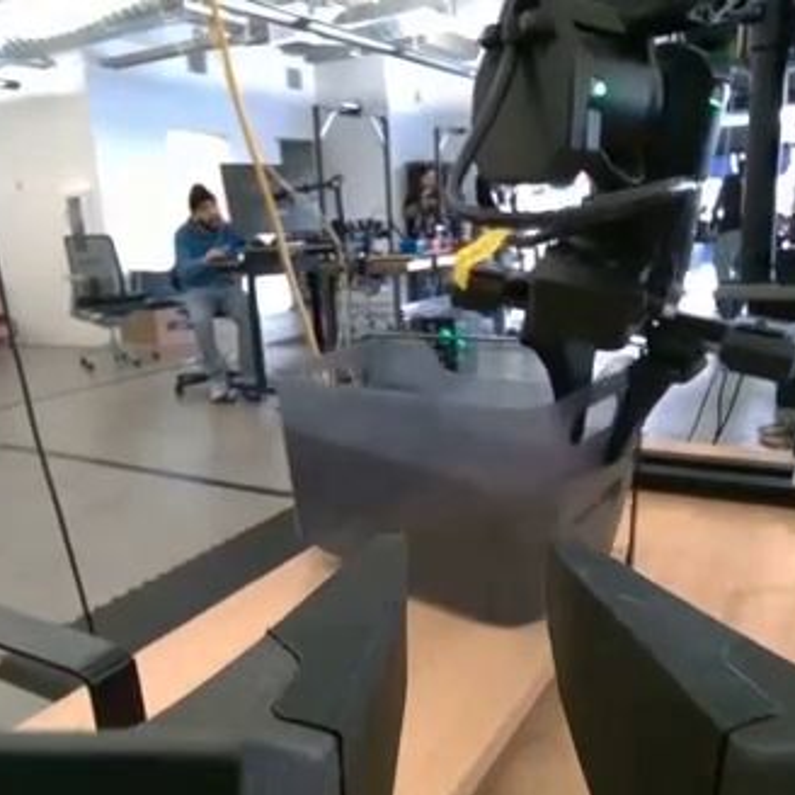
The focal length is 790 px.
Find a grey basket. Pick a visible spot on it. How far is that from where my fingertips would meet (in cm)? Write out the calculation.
Where the fingertips would meet: pixel (479, 581), depth ≈ 11.0 cm
Grey basket: pixel (435, 456), depth ≈ 40.2 cm
Forward = object depth − fingertip depth = 40.2 − 11.0 = 29.2 cm
Right of the fingertips ≈ 0.5 cm
Down from the fingertips ≈ -1.3 cm
Total distance = √(forward² + right² + down²) = √(29.2² + 0.5² + (-1.3)²) = 29.2 cm
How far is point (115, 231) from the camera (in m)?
5.599
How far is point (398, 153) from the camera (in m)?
5.158
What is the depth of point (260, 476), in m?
3.539
